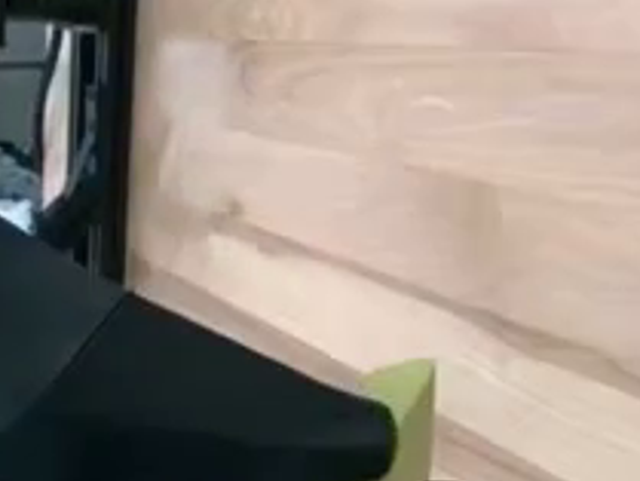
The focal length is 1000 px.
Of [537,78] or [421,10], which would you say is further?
[421,10]

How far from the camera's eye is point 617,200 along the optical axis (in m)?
0.335

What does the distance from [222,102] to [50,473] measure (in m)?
0.468

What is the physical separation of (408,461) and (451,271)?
28.6cm

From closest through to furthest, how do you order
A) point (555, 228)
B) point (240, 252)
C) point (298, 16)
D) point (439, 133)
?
point (555, 228)
point (439, 133)
point (298, 16)
point (240, 252)

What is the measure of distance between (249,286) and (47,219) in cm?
19.8

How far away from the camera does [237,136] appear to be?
545 mm

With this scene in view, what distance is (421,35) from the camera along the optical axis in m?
0.414

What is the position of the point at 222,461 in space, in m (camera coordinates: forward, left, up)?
(0.102, 0.010, -0.023)

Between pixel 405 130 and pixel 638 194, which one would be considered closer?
pixel 638 194

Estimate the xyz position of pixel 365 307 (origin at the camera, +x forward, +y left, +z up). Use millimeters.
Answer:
(446, -19, -30)

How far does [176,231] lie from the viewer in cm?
61.3

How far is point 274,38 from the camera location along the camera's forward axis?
0.509 meters

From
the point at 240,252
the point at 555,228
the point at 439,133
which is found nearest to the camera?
the point at 555,228

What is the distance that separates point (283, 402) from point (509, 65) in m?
0.286

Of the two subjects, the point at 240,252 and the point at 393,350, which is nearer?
the point at 393,350

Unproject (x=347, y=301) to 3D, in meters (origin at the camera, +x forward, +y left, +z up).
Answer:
(0.460, -0.011, -0.029)

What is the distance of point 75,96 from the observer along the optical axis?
0.705m

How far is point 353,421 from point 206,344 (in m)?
0.020

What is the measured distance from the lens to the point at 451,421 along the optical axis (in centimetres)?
40.0

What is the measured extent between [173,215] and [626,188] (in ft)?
1.115

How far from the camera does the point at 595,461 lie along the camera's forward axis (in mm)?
340

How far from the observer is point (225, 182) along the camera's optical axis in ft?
1.825
